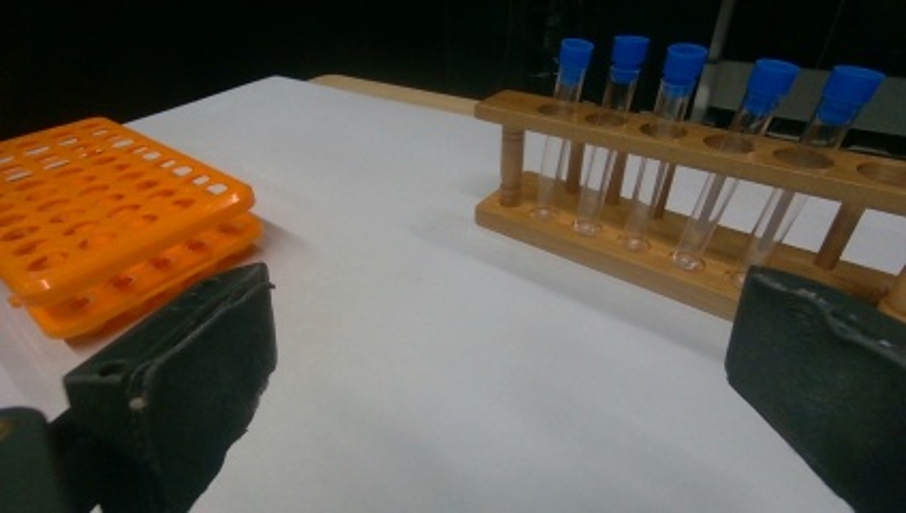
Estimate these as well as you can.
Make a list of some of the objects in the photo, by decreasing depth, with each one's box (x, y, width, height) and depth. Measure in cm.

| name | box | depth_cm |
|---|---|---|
| test tube with blue cap | [532, 38, 62, 182] | 23.5 |
| test tube with blue cap | [814, 66, 71, 203] | 23.2 |
| test tube with blue cap | [573, 34, 77, 201] | 22.6 |
| test tube with blue cap | [620, 43, 87, 209] | 20.2 |
| test tube with blue cap | [671, 60, 128, 211] | 19.2 |
| wooden test tube rack | [474, 90, 432, 228] | 18.6 |
| test tube with blue cap | [731, 66, 154, 220] | 18.2 |

